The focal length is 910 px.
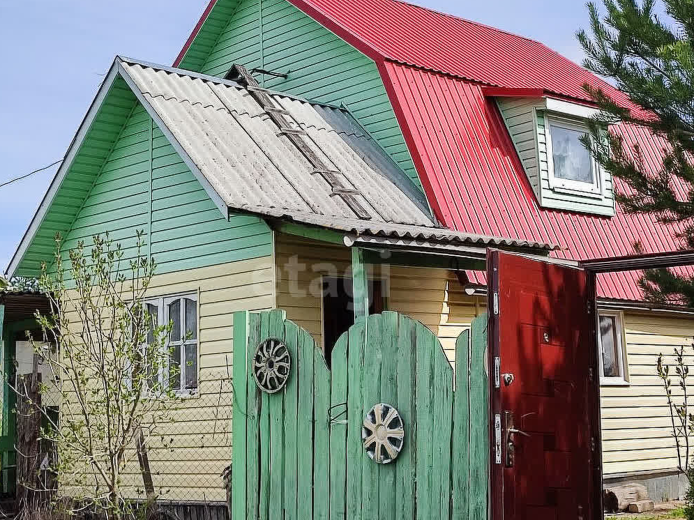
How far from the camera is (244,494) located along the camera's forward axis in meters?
8.09

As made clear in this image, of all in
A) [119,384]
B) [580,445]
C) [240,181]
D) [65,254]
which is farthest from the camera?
[65,254]

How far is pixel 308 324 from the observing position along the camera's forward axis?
11.1 m

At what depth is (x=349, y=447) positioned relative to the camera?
23.8 ft

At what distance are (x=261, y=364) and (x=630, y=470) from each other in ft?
26.9

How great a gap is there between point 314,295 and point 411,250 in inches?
78.4

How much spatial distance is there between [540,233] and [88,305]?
6.74 meters

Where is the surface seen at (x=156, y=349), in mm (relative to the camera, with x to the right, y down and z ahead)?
(-1949, 917, 9292)

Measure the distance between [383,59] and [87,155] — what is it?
4512mm

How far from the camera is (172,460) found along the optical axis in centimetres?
1180

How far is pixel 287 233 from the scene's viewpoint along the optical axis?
1079 centimetres

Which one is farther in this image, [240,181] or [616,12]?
[240,181]

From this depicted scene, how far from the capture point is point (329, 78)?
14.8 meters

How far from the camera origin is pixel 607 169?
8.08 meters

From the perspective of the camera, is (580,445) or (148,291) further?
(148,291)

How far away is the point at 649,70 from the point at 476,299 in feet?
16.8

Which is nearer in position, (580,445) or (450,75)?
(580,445)

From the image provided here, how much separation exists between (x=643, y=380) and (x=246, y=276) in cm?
708

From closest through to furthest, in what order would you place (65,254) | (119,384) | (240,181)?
(119,384) → (240,181) → (65,254)

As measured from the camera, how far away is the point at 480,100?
1474 centimetres

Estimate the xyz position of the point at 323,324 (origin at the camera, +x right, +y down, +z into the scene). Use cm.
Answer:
(-29, 80, 1132)

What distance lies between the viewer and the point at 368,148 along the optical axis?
44.2 ft

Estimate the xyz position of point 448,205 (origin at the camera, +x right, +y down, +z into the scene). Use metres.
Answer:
(1.36, -0.72, 12.33)
